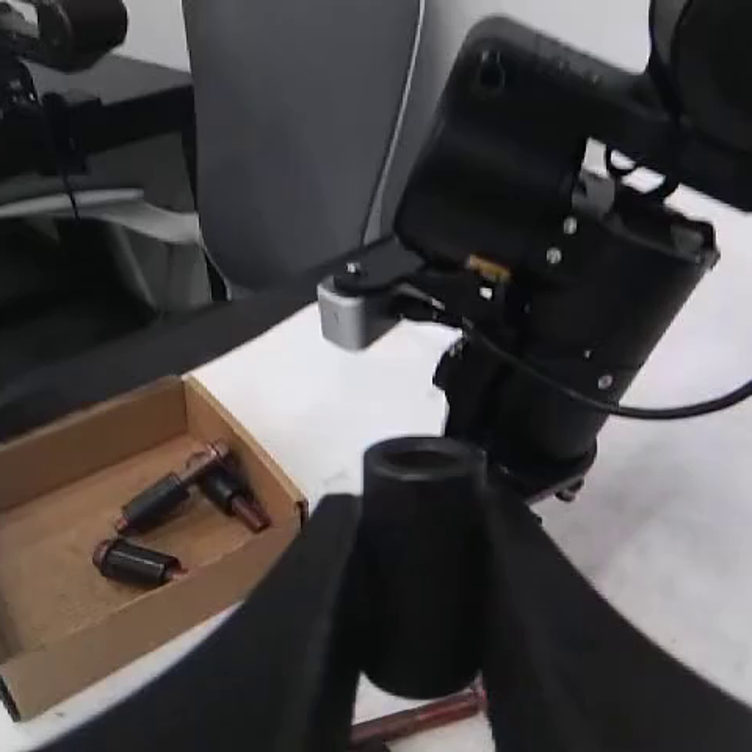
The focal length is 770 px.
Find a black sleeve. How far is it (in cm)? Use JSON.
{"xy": [414, 580], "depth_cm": 10.4}
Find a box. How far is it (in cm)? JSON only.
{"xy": [0, 469], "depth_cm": 44.6}
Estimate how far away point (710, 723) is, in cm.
6.2
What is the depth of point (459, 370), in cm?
30.8
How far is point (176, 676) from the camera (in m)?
0.07
